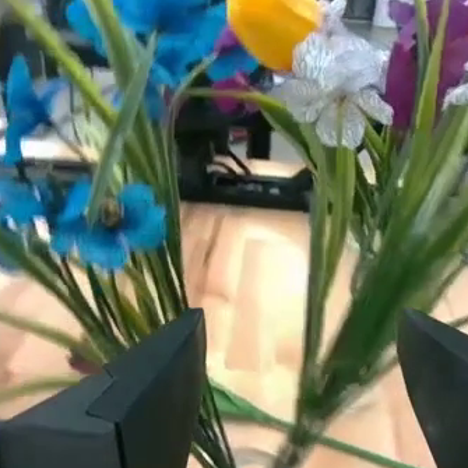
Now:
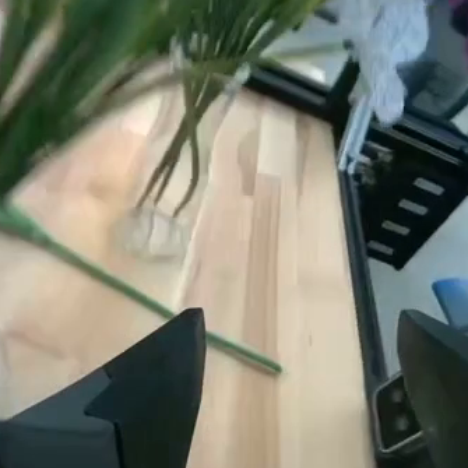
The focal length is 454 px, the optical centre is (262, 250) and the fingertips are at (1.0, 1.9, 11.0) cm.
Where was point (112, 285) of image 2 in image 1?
[335, 448]
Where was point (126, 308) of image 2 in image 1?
[355, 467]
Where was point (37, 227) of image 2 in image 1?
[255, 407]
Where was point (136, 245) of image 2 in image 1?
[344, 409]
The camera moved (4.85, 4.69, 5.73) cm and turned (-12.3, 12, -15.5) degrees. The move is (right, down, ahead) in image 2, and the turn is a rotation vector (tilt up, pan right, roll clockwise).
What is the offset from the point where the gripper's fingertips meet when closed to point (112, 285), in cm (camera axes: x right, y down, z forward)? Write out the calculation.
In image 1: (335, 448)
Lens distortion: small
With the camera's turn undone = (335, 448) rotated by (12.3, -12, 15.5) degrees = (199, 340)
Parallax in x = 199 − 112 = 87 px
Pixels from centre = 199 − 262 = -63 px
Depth = (focal length × move right − pixels from centre × move ahead) / parallax = (454 × 4.85 − (-63) × 5.73) / 87 = (2201.9 − (-360.99)) / 87 = 2562.89 / 87 = 29.5 cm
Right of the camera = (x − centre x) × depth / focal length = (112 − 262) × 29.5 / 454 = -9.7 cm
Down from the camera = (y − centre y) × depth / focal length = (285 − 250) × 29.5 / 454 = 2.3 cm
From the fingertips = (right, down, depth) − fingertips = (-9.7, 2.3, 29.5) − (1.0, 1.9, 11.0) = (-10.7, 0.4, 18.5) cm
Would closing now pinch that exact spot? no
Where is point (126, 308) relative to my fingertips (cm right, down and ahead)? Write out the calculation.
In image 1: (355, 467)
Lens distortion: small
With the camera's turn undone = (355, 467) rotated by (12.3, -12, 15.5) degrees = (213, 359)
Parallax in x = 213 − 126 = 87 px
Pixels from centre = 213 − 262 = -49 px
Depth = (focal length × move right − pixels from centre × move ahead) / parallax = (454 × 4.85 − (-49) × 5.73) / 87 = (2201.9 − (-280.77)) / 87 = 2482.67 / 87 = 28.5 cm
Right of the camera = (x − centre x) × depth / focal length = (126 − 262) × 28.5 / 454 = -8.5 cm
Down from the camera = (y − centre y) × depth / focal length = (308 − 250) × 28.5 / 454 = 3.6 cm
From the fingertips = (right, down, depth) − fingertips = (-8.5, 3.6, 28.5) − (1.0, 1.9, 11.0) = (-9.5, 1.7, 17.5) cm
Would closing now pinch that exact spot? no
